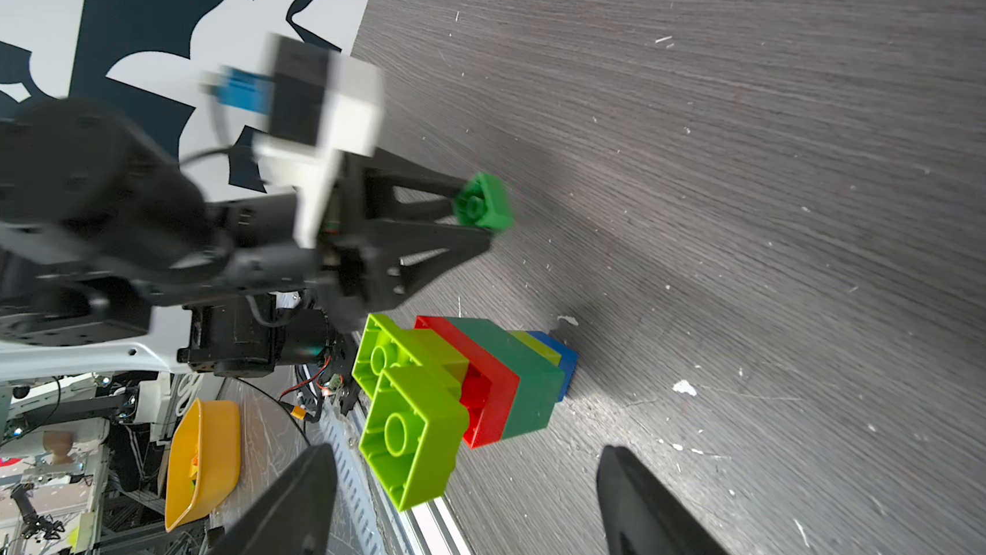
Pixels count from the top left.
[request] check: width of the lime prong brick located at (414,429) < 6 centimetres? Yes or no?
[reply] yes
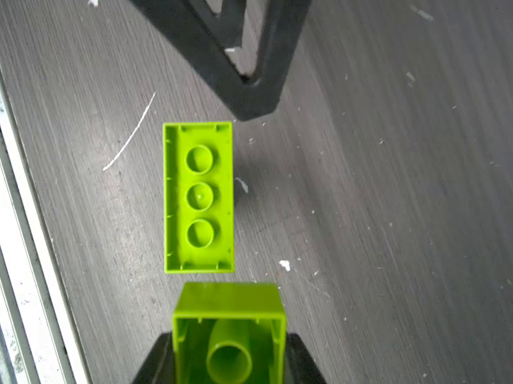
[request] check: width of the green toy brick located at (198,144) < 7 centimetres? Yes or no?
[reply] yes
